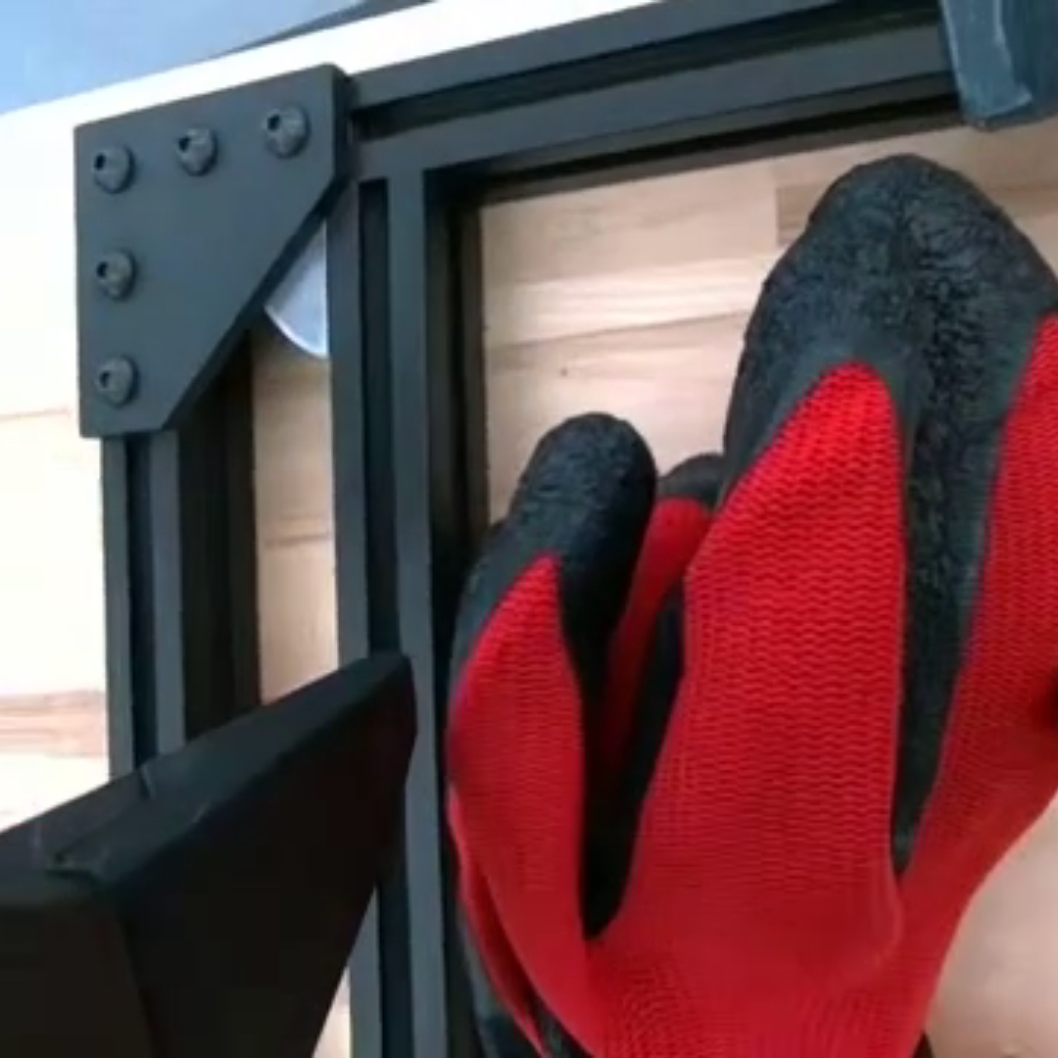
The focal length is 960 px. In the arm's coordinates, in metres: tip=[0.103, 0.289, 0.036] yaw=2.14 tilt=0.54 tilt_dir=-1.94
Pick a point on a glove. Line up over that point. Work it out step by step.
Glove: pixel (756, 747)
Spot straight below the gripper: (751, 703)
Error right in the image ≈ 0.006 m
Error up in the image ≈ -0.002 m
Image right, in the arm's axes = (cos(yaw), sin(yaw)) = (cos(2.14), sin(2.14)) = (-0.539, 0.842)
Image up, in the arm's axes = (-sin(yaw), cos(yaw)) = (-0.842, -0.539)
Move = error right × image right + error up × image up = 0.006 × (-0.539, 0.842) + (-0.002) × (-0.842, -0.539) = (-0.002, 0.006) m
Target = tip + move = (0.103, 0.289) + (-0.002, 0.006) = (0.101, 0.295) m
Length of the move = √((-0.002)² + 0.006²) = 0.006 m
Already lined up (within 0.02 m)? 0.006 < 0.02, so yes
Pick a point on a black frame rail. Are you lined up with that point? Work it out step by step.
Black frame rail: pixel (671, 86)
Spot straight below the gripper: (751, 703)
Error right in the image ≈ -0.019 m
Error up in the image ≈ 0.092 m
Image right, in the arm's axes = (cos(yaw), sin(yaw)) = (cos(2.14), sin(2.14)) = (-0.539, 0.842)
Image up, in the arm's axes = (-sin(yaw), cos(yaw)) = (-0.842, -0.539)
Move = error right × image right + error up × image up = -0.019 × (-0.539, 0.842) + 0.092 × (-0.842, -0.539) = (-0.067, -0.066) m
Target = tip + move = (0.103, 0.289) + (-0.067, -0.066) = (0.036, 0.223) m
Length of the move = √((-0.067)² + (-0.066)²) = 0.094 m
Lined up (within 0.02 m)? 0.094 ≥ 0.02, so no
